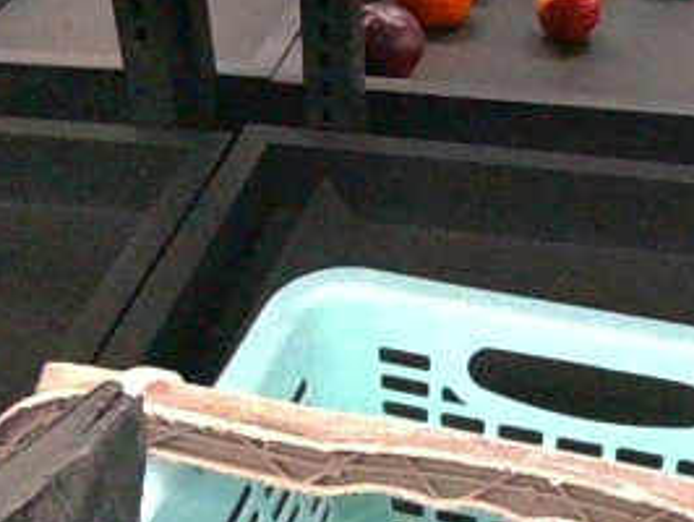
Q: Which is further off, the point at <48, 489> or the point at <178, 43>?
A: The point at <178, 43>
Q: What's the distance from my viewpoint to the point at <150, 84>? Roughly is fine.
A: 879 millimetres
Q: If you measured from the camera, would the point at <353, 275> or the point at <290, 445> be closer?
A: The point at <290, 445>
